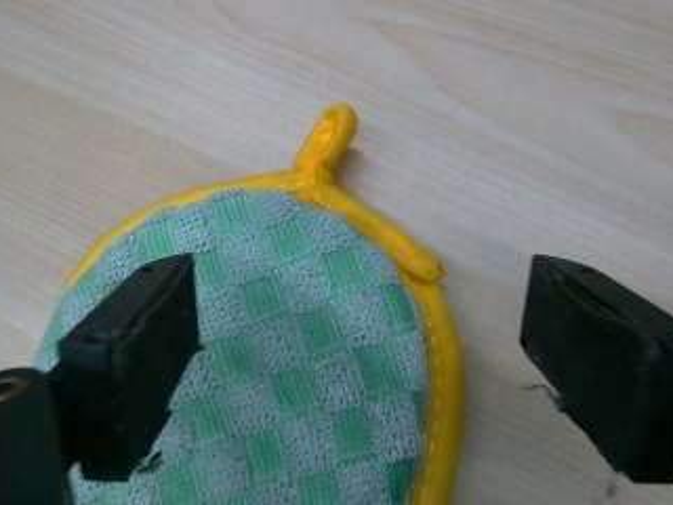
Comparing point (289, 70) with point (459, 482), the object at greater depth is point (289, 70).
Checking point (535, 478) against point (552, 371), the one with less depth is point (552, 371).
Out of point (573, 165) and point (211, 289), closest to the camera is point (211, 289).
